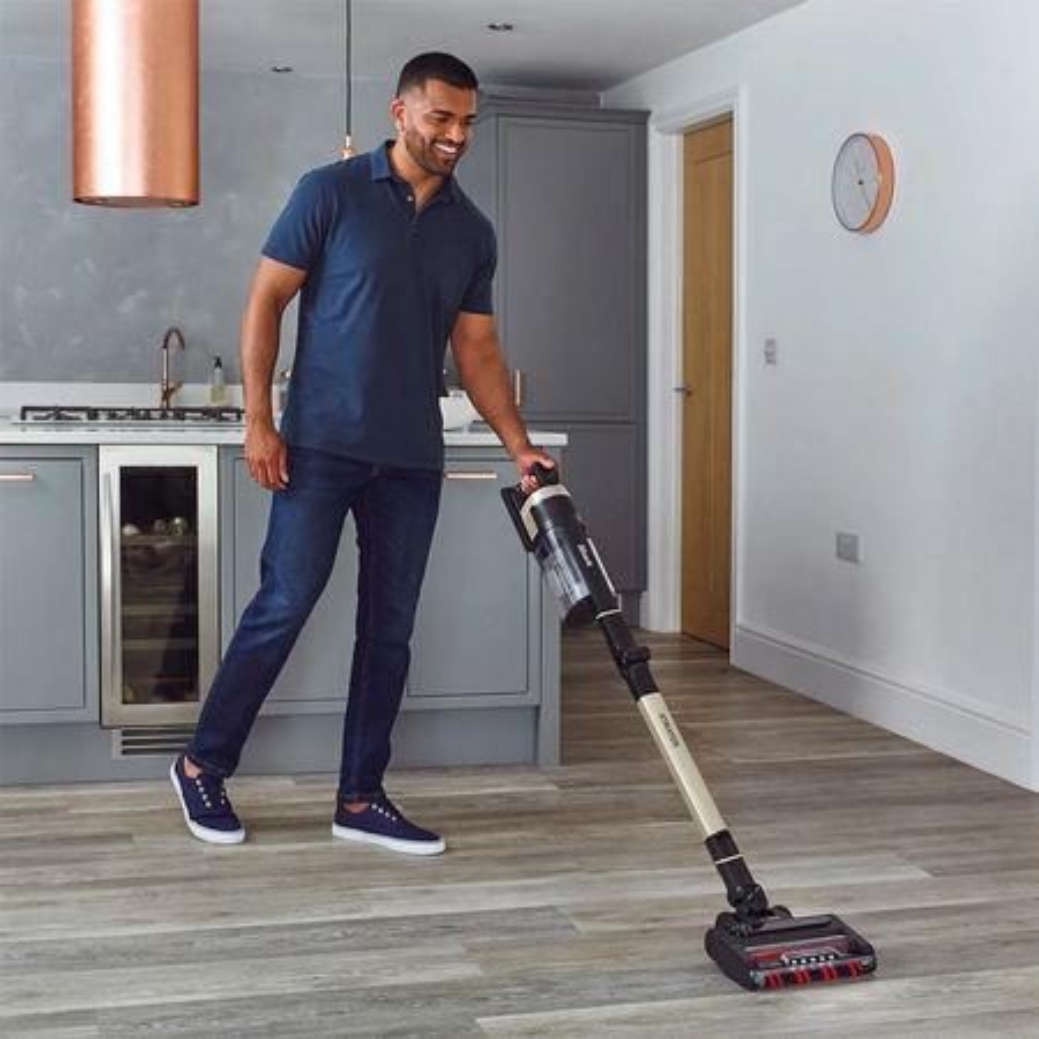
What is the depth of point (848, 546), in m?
5.414
